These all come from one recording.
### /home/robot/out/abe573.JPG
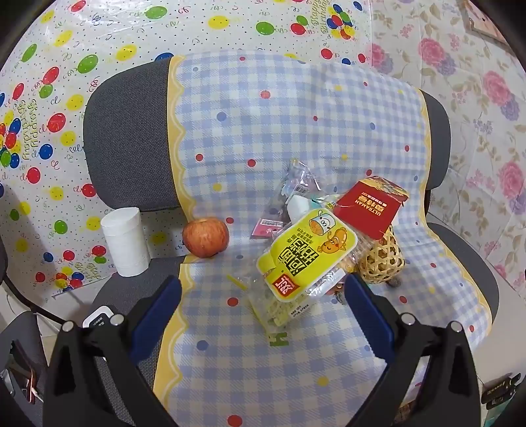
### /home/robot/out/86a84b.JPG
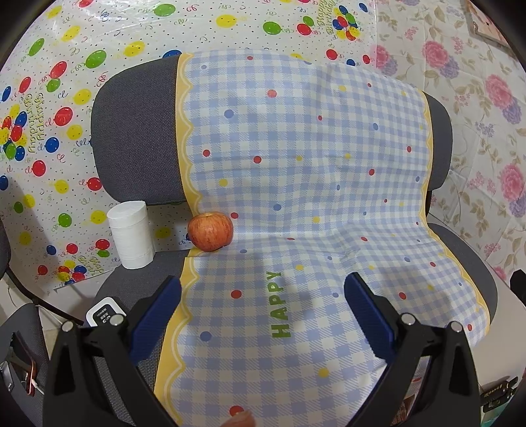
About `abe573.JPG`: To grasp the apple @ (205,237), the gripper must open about 82 mm.
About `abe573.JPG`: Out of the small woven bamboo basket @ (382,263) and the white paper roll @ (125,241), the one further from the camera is the white paper roll.
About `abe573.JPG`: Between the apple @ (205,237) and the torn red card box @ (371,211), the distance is 257 mm.
